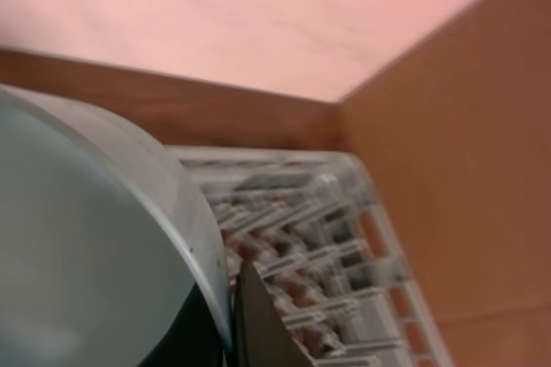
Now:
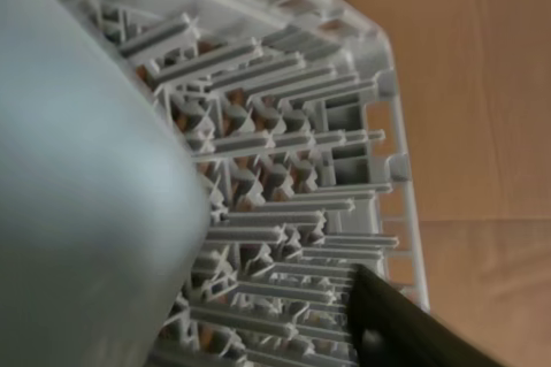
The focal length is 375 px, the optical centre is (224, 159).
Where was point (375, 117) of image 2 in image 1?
[365, 226]
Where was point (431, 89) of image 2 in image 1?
[434, 182]
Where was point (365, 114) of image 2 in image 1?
[356, 225]
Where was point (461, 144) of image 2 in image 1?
[480, 230]
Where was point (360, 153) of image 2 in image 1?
[359, 261]
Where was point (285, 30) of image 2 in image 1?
[252, 178]
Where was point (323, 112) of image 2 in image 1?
[320, 229]
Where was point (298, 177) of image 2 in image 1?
[297, 293]
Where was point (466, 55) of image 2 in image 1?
[454, 147]
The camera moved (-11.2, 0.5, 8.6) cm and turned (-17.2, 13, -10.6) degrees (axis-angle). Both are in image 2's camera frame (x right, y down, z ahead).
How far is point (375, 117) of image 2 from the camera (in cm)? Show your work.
Match in image 1: (365, 226)
Lens distortion: small
With the camera's turn undone = (365, 226) rotated by (17.2, -13, 10.6) degrees = (269, 128)
Parallax in x = 269 - 375 = -106 px
Pixels from centre = 269 - 224 = 45 px
Depth = (focal length * move right - pixels from centre * move ahead) / parallax = (375 * (-11.2) - 45 * 8.6) / (-106) = (-4200 - 387) / (-106) = -4587 / (-106) = 43.3 cm
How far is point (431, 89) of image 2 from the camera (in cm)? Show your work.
Match in image 1: (434, 182)
Lens distortion: small
With the camera's turn undone = (434, 182) rotated by (17.2, -13, 10.6) degrees = (338, 99)
Parallax in x = 338 - 431 = -93 px
Pixels from centre = 338 - 224 = 114 px
Depth = (focal length * move right - pixels from centre * move ahead) / parallax = (375 * (-11.2) - 114 * 8.6) / (-93) = (-4200 - 980.4) / (-93) = -5180.4 / (-93) = 55.7 cm
